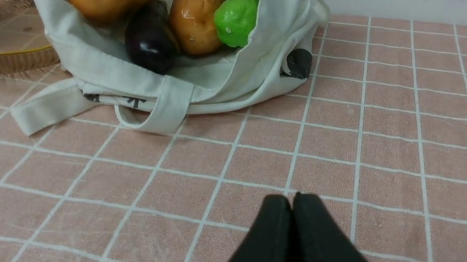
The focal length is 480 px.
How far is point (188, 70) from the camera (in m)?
0.452
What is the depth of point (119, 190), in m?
0.334
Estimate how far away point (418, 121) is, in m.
0.420
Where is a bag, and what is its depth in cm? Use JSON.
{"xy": [103, 74], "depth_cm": 37.5}
